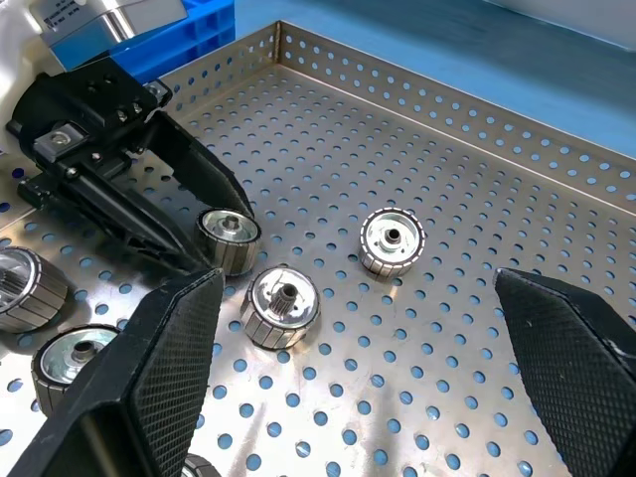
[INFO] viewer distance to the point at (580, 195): 31 cm.
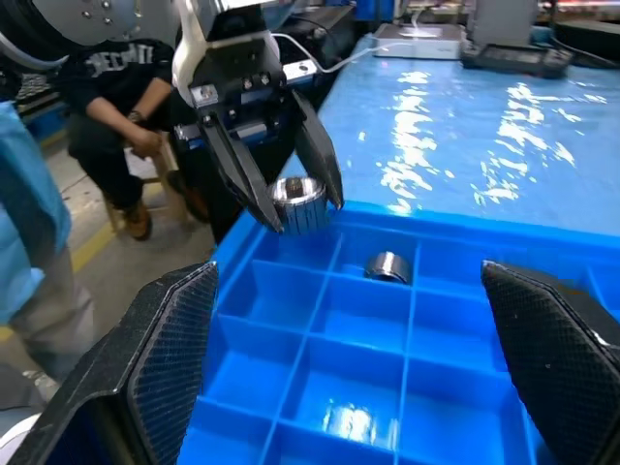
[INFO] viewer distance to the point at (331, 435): 16 cm.
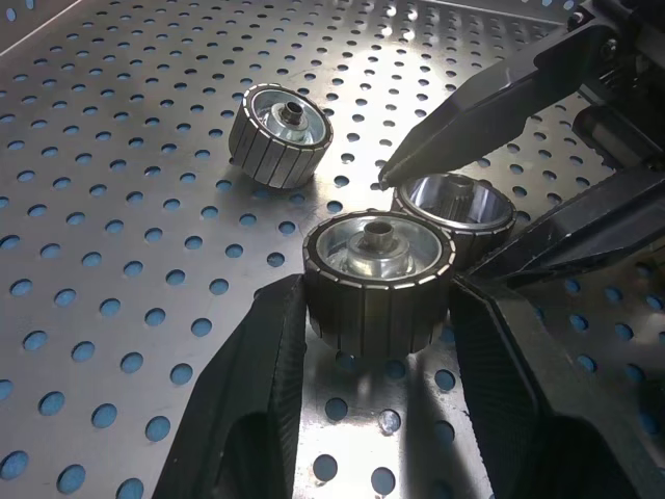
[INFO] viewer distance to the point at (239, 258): 14 cm.
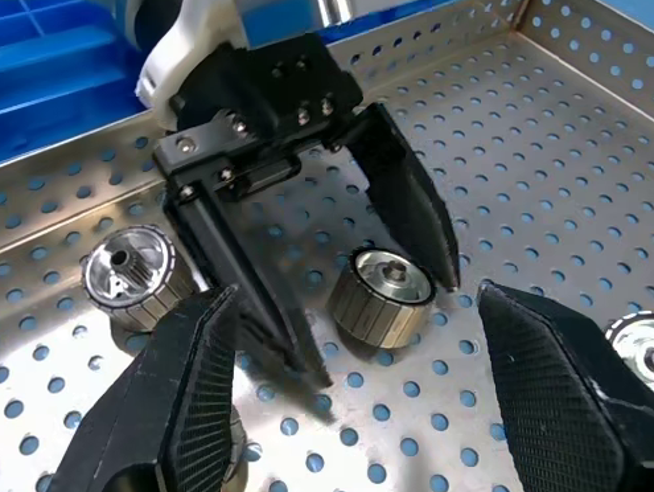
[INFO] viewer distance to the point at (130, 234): 19 cm.
